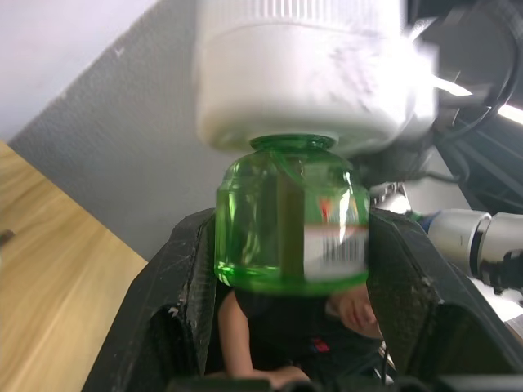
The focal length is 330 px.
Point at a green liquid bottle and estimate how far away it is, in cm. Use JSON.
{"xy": [292, 200], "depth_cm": 7.5}
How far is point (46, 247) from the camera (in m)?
0.34
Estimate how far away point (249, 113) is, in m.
0.07
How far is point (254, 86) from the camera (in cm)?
6.8
